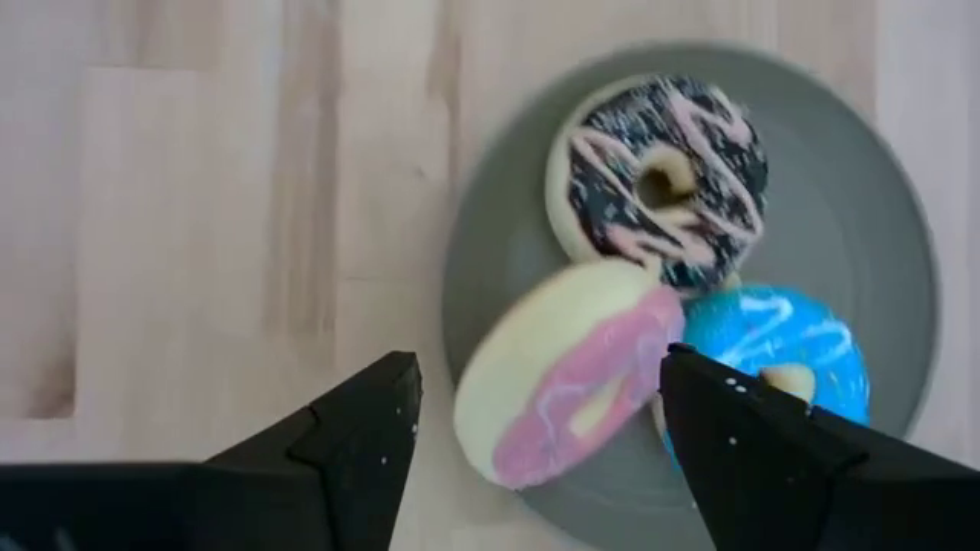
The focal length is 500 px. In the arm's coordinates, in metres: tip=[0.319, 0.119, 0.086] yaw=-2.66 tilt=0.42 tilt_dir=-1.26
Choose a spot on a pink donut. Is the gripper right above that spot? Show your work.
Pink donut: at (567, 389)
Going straight down, the gripper lands at: (523, 350)
Gap right in the picture: about 0.012 m
Gap up in the picture: about -0.011 m
Picture right, in the arm's axes = (cos(yaw), sin(yaw)) = (cos(-2.66), sin(-2.66)) = (-0.886, -0.463)
Picture up, in the arm's axes = (-sin(yaw), cos(yaw)) = (0.463, -0.886)
Move = gap right * picture right + gap up * picture up = 0.012 * (-0.886, -0.463) + (-0.011) * (0.463, -0.886) = (-0.016, 0.004) m
Goal = tip + move = (0.319, 0.119) + (-0.016, 0.004) = (0.303, 0.123) m
Length of the move = sqrt((-0.016)^2 + 0.004^2) = 0.016 m
Lined up (within 0.02 m)? 0.016 < 0.02, so yes
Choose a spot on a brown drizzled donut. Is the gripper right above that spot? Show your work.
Brown drizzled donut: at (659, 175)
Going straight down, the gripper lands at: (523, 350)
Gap right in the picture: about 0.052 m
Gap up in the picture: about 0.058 m
Picture right, in the arm's axes = (cos(yaw), sin(yaw)) = (cos(-2.66), sin(-2.66)) = (-0.886, -0.463)
Picture up, in the arm's axes = (-sin(yaw), cos(yaw)) = (0.463, -0.886)
Move = gap right * picture right + gap up * picture up = 0.052 * (-0.886, -0.463) + 0.058 * (0.463, -0.886) = (-0.019, -0.075) m
Goal = tip + move = (0.319, 0.119) + (-0.019, -0.075) = (0.300, 0.044) m
Length of the move = sqrt((-0.019)^2 + (-0.075)^2) = 0.077 m
Lined up (within 0.02 m)? 0.077 >= 0.02, so no
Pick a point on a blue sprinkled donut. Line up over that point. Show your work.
Blue sprinkled donut: at (774, 368)
Going straight down, the gripper lands at: (523, 350)
Gap right in the picture: about 0.088 m
Gap up in the picture: about -0.009 m
Picture right, in the arm's axes = (cos(yaw), sin(yaw)) = (cos(-2.66), sin(-2.66)) = (-0.886, -0.463)
Picture up, in the arm's axes = (-sin(yaw), cos(yaw)) = (0.463, -0.886)
Move = gap right * picture right + gap up * picture up = 0.088 * (-0.886, -0.463) + (-0.009) * (0.463, -0.886) = (-0.082, -0.033) m
Goal = tip + move = (0.319, 0.119) + (-0.082, -0.033) = (0.237, 0.086) m
Length of the move = sqrt((-0.082)^2 + (-0.033)^2) = 0.088 m
Lined up before the move (within 0.02 m)? 0.088 >= 0.02, so no
